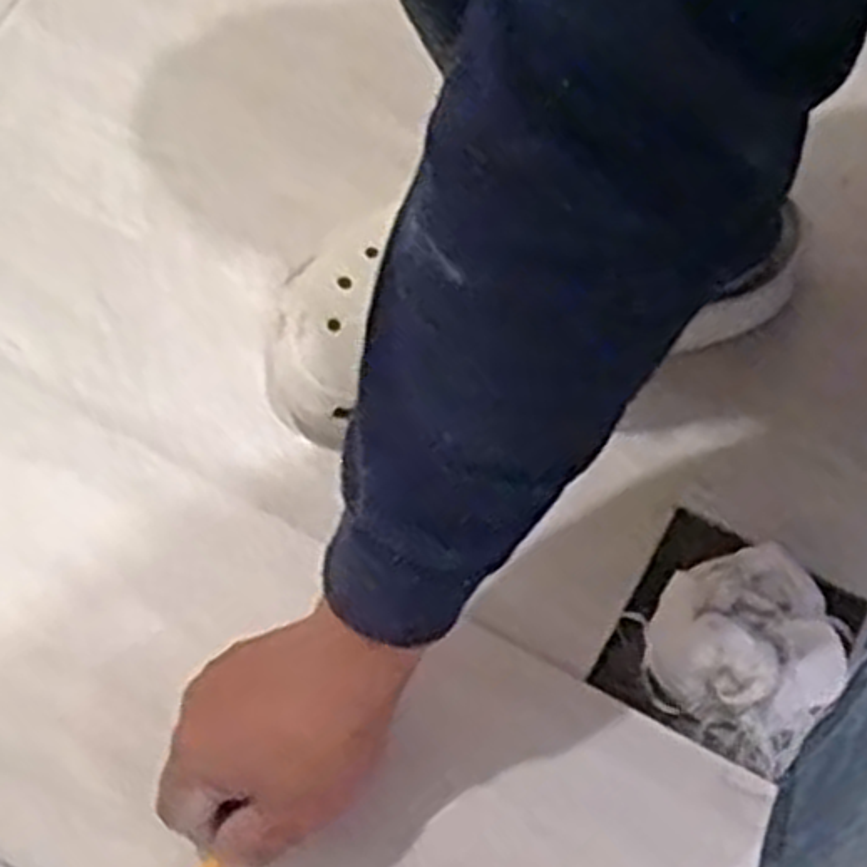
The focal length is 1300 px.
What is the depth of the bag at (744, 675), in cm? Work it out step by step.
Opposite edges: (811, 576), (696, 739)
True size ≈ 9.2 cm
Size in the image = sqrt((811 - 696)^2 + (739 - 576)^2) = 199 px
Depth = focal length * true size / size in the image = 1300 * 9.2 / 199 = 60.1 cm
